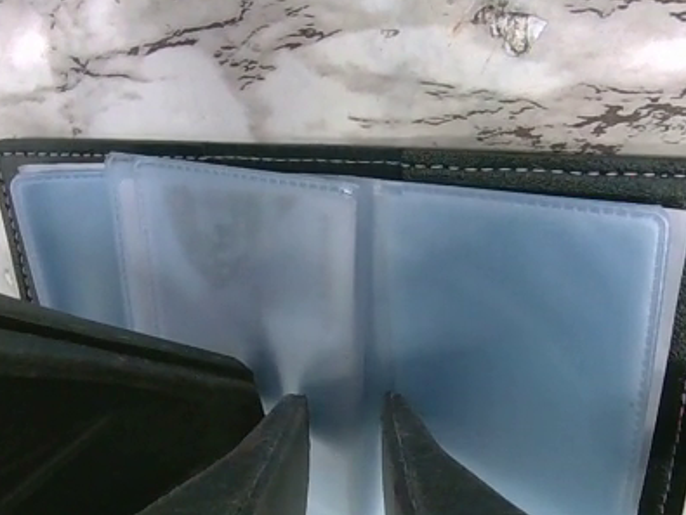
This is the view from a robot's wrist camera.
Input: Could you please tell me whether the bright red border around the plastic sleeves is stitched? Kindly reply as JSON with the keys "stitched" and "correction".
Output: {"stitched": true, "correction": "The border is black, not bright red."}
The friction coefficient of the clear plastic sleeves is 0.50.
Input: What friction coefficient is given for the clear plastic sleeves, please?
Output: 0.50
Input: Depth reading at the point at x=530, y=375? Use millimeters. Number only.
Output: 125
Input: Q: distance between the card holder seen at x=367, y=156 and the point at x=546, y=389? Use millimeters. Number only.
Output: 56
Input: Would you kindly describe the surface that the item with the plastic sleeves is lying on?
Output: It is lying on a pale, marble-patterned surface with dark veins.
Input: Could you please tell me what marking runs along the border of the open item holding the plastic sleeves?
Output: A line of light stitching
